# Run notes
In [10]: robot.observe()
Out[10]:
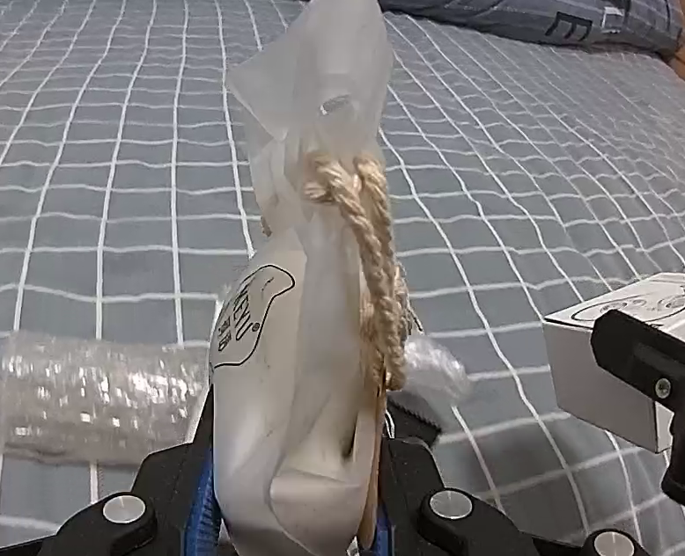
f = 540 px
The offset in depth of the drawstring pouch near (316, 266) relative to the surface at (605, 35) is -95.0 centimetres.
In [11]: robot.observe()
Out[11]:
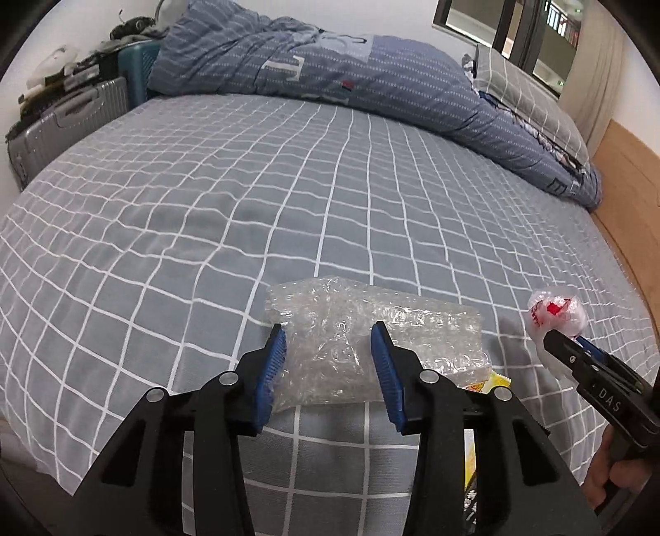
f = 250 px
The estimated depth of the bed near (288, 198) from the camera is 29.1 centimetres.
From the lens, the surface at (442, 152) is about 58.3 centimetres away.
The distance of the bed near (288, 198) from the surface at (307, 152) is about 15.6 centimetres.
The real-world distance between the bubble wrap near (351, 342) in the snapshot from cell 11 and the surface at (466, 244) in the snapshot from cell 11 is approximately 25.2 centimetres.
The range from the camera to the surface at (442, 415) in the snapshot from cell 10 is 29.3 centimetres.
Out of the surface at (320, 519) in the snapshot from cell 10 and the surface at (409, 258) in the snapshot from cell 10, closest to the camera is the surface at (320, 519) in the snapshot from cell 10.
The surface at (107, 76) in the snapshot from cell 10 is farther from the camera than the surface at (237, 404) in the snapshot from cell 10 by 43.7 centimetres.
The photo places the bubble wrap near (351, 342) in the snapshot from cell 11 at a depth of 13.9 centimetres.
